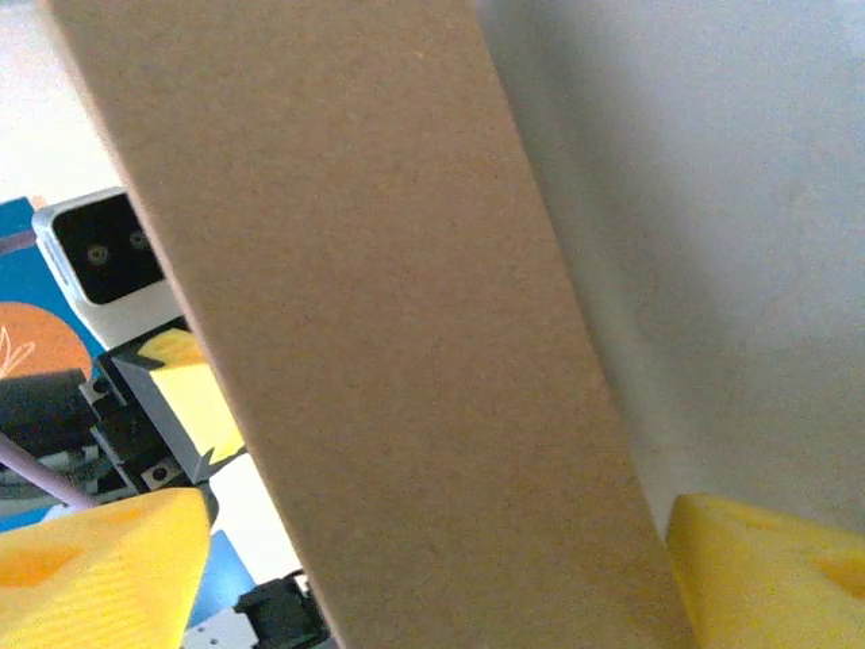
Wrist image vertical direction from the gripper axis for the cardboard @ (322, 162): Up
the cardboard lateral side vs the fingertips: Left
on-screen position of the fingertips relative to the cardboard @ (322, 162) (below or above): Below
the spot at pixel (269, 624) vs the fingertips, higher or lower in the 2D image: Lower
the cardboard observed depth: 6.5 cm
